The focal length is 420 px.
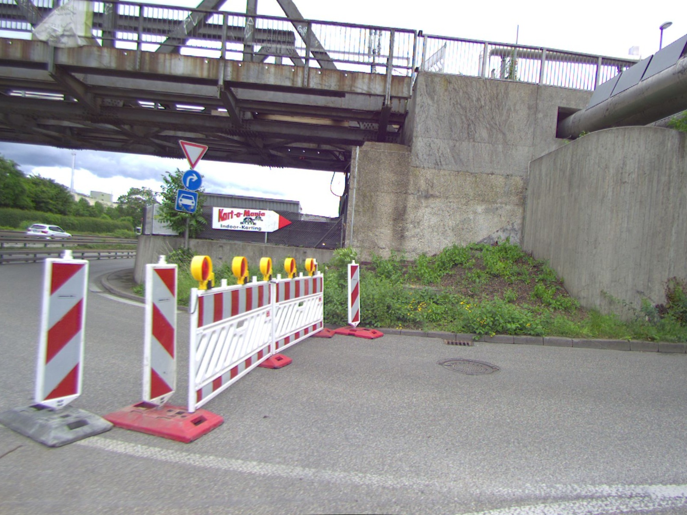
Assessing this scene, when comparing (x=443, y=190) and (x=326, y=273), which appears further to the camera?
(x=443, y=190)

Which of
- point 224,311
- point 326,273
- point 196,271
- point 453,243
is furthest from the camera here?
point 196,271

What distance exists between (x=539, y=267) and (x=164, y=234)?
1099cm

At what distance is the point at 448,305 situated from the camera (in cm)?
836

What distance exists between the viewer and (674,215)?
893cm

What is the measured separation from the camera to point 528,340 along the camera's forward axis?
737cm

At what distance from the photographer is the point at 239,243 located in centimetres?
1284

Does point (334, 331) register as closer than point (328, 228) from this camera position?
Yes

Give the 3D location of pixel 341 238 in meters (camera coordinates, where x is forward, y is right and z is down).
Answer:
(15.76, -0.05, -0.68)

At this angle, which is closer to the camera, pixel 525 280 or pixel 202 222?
pixel 525 280

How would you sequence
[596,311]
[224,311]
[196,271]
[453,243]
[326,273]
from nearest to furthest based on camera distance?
[224,311]
[596,311]
[326,273]
[453,243]
[196,271]

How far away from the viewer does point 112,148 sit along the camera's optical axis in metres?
21.0

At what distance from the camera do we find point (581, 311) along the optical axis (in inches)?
354

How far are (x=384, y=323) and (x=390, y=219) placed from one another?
5.24m

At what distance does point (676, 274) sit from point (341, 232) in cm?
831

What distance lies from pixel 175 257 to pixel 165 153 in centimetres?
1026

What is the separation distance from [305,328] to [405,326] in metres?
2.07

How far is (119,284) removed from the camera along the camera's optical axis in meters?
13.7

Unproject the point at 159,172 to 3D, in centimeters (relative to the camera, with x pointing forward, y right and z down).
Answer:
(1286, -553, -244)

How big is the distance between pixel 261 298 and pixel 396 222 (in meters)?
8.12

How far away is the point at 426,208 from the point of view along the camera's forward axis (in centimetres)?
1277

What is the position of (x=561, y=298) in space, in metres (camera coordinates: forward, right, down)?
(9.22, 4.83, 0.87)

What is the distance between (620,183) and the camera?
896 centimetres
